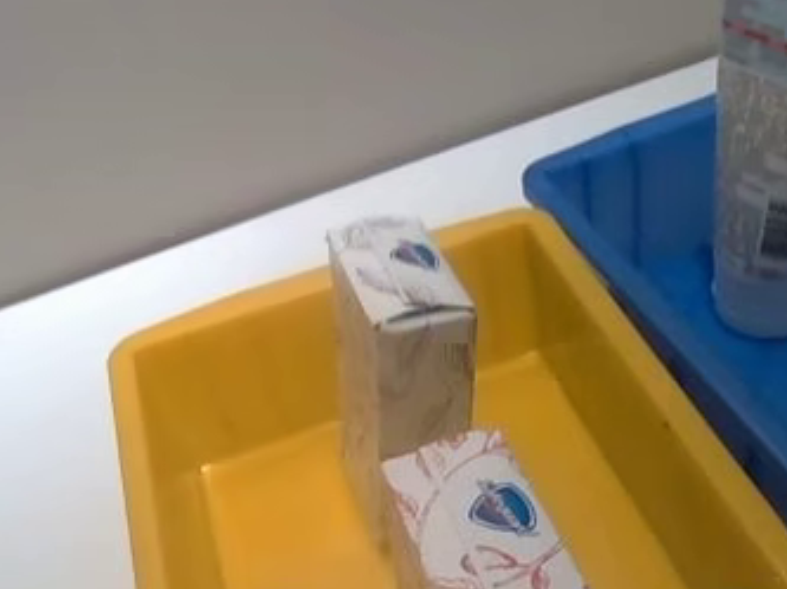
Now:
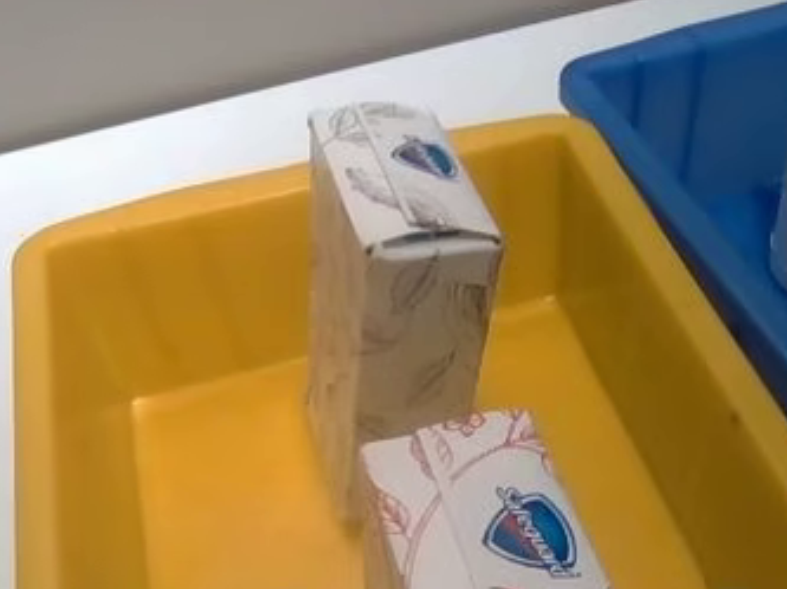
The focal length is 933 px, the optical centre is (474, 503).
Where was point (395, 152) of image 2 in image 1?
[392, 253]
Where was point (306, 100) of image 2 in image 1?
[331, 210]
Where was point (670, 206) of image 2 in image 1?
[612, 271]
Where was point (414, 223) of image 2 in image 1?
[409, 303]
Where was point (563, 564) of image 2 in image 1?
[526, 527]
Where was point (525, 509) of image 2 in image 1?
[498, 493]
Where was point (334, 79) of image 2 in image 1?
[344, 193]
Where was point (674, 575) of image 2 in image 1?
[647, 561]
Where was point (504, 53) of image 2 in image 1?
[484, 156]
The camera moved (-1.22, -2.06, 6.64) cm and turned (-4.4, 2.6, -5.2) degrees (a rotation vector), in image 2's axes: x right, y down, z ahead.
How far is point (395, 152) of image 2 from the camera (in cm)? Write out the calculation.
In image 1: (392, 253)
Lens distortion: small
With the camera's turn undone = (392, 253) rotated by (4.4, -2.6, 5.2) degrees = (374, 165)
Parallax in x = 374 − 395 = -21 px
Pixels from centre = 374 − 474 = -100 px
Depth = (focal length × move right − pixels from centre × move ahead) / parallax = (933 × (-1.22) − (-100) × 6.64) / (-21) = (-1138.26 − (-664)) / (-21) = -474.26 / (-21) = 22.6 cm
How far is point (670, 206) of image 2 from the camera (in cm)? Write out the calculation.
In image 1: (612, 271)
Lens distortion: small
With the camera's turn undone = (612, 271) rotated by (4.4, -2.6, 5.2) degrees = (596, 207)
Parallax in x = 596 − 670 = -74 px
Pixels from centre = 596 − 474 = 122 px
Depth = (focal length × move right − pixels from centre × move ahead) / parallax = (933 × (-1.22) − 122 × 6.64) / (-74) = (-1138.26 − 810.08) / (-74) = -1948.34 / (-74) = 26.3 cm
